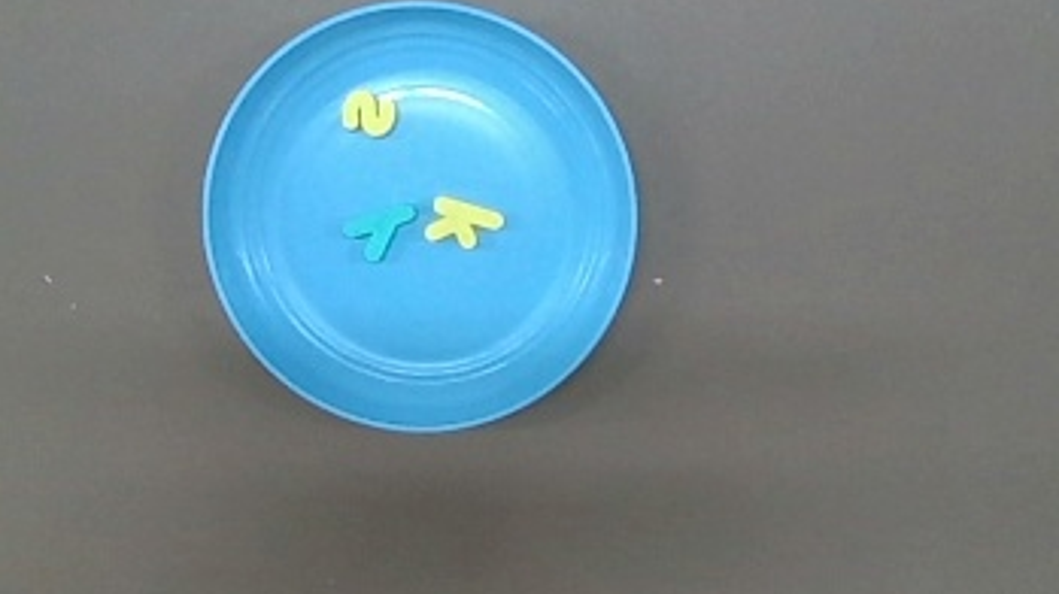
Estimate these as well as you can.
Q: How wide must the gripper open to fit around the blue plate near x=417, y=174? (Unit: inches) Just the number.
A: 7.8
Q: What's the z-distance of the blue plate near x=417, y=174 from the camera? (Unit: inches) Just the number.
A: 21.6
